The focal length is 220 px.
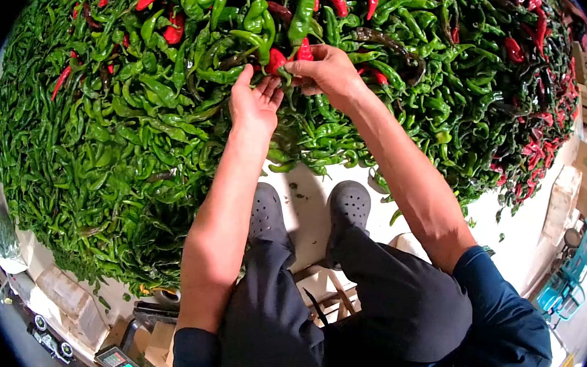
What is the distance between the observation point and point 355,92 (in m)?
0.267

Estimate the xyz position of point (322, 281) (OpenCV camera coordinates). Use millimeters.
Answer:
(97, 340, 693)

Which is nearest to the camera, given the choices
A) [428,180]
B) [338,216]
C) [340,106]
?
[428,180]

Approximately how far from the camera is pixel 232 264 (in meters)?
0.281

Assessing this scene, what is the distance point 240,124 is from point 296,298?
263mm

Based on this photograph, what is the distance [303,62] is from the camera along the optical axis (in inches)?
11.09

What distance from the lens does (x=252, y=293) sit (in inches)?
9.63

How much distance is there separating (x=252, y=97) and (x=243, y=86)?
0.075 feet

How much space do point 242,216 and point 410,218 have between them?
0.250m

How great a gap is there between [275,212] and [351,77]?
372mm

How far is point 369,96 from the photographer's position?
26.6 cm

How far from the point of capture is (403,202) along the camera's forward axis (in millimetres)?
293

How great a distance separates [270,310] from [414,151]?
0.275 m

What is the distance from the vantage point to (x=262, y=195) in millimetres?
525

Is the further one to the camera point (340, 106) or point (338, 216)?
point (338, 216)

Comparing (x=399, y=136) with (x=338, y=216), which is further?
(x=338, y=216)

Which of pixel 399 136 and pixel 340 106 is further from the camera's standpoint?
pixel 340 106

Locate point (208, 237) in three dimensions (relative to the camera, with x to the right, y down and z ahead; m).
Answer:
(-0.111, 0.069, 0.259)

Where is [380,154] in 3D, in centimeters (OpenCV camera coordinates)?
(12.6, -4.2, 29.6)

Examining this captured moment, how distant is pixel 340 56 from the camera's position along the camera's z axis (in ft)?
0.900

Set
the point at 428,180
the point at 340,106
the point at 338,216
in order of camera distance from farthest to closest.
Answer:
the point at 338,216 → the point at 340,106 → the point at 428,180

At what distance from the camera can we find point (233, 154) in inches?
11.51

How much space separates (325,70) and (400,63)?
0.709 ft
